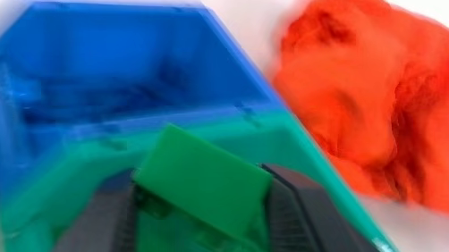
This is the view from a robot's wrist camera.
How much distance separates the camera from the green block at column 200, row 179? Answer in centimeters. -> Maybe 9 cm.
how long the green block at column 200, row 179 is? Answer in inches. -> Approximately 1 in.
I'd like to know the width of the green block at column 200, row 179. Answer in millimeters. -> 18 mm or so.
